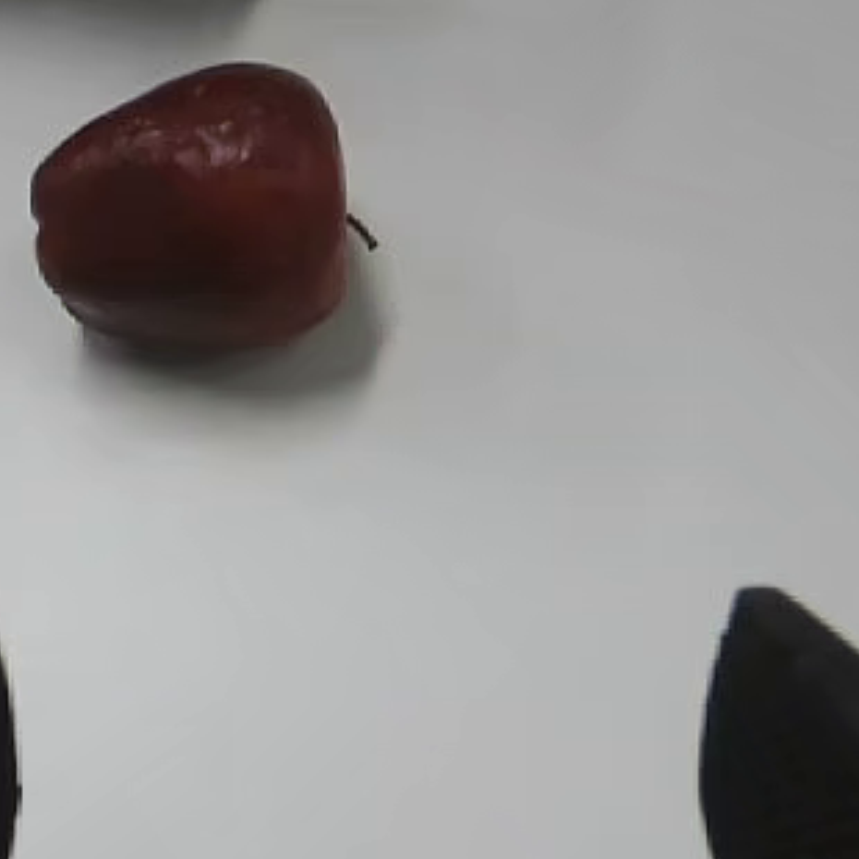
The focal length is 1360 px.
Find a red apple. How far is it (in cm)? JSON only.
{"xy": [192, 206], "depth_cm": 32.1}
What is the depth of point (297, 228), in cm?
32.6
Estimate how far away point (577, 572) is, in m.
0.35
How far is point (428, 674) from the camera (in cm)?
33.3
